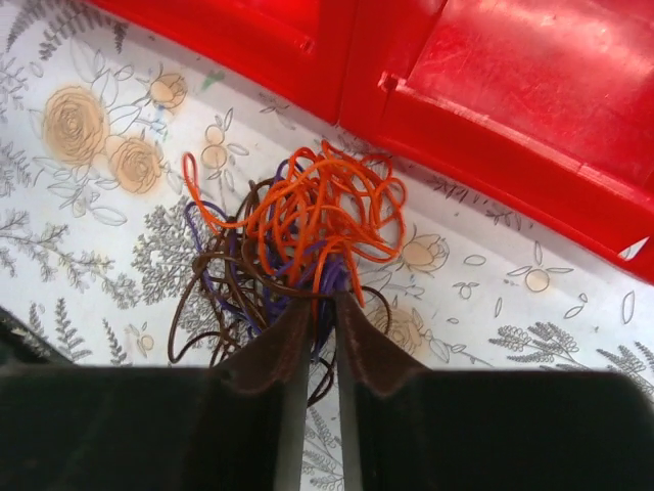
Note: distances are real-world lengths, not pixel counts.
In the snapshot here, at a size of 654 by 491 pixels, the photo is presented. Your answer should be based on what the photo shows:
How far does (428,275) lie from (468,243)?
0.069ft

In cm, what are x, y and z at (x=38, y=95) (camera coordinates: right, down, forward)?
(-15.0, -8.0, 20.5)

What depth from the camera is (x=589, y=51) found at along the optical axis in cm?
14.8

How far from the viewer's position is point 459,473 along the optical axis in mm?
29

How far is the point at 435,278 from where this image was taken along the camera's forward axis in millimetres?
171

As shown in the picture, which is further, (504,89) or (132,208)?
(132,208)

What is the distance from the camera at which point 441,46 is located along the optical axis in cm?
15.6

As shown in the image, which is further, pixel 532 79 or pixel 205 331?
pixel 205 331

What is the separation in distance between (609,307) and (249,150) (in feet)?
0.539

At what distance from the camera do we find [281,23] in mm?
130

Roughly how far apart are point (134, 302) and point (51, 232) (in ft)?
0.199

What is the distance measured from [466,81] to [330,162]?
6.2cm

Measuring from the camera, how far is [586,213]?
122 mm

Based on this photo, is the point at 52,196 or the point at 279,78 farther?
the point at 52,196

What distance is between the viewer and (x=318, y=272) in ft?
0.481

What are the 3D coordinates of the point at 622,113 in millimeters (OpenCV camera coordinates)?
(110, -51, 147)

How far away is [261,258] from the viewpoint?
15.2 cm

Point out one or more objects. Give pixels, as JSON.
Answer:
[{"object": "cables", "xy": [296, 230]}]
